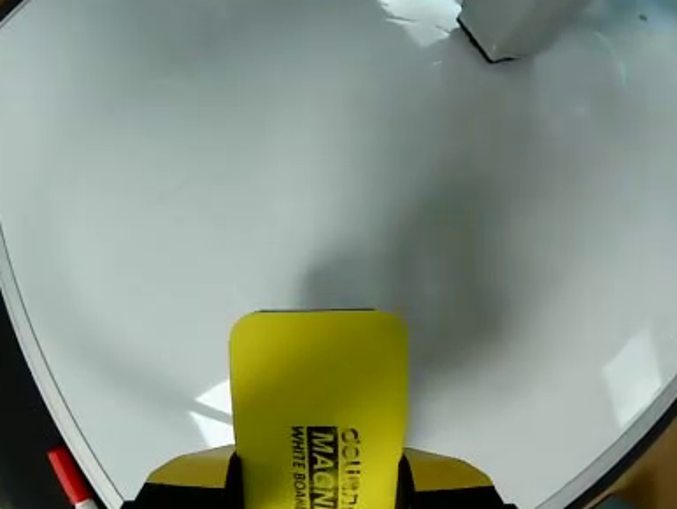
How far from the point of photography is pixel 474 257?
0.172m

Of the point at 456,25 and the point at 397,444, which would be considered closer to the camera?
the point at 397,444

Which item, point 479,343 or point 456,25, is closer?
point 479,343

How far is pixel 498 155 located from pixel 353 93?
0.082 meters

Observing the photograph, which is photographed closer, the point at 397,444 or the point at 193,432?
the point at 397,444

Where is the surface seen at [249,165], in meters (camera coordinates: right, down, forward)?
(-0.043, -0.044, 0.176)

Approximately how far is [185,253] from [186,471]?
0.116m

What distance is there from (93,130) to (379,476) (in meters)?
0.230

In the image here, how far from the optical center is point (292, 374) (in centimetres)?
8.9

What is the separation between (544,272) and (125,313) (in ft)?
0.717

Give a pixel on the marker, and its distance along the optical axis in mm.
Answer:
(74, 485), 151 mm

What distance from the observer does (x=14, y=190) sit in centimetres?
17.5

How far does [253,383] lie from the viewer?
8.9cm

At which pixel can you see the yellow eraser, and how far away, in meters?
(320, 444), 0.086 meters

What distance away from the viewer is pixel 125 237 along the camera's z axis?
171mm

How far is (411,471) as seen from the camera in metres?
0.082

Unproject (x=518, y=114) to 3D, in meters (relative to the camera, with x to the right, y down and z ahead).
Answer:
(0.102, -0.081, 0.182)

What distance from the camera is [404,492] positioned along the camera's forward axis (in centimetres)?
8.0

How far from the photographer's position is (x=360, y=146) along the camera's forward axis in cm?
17.8
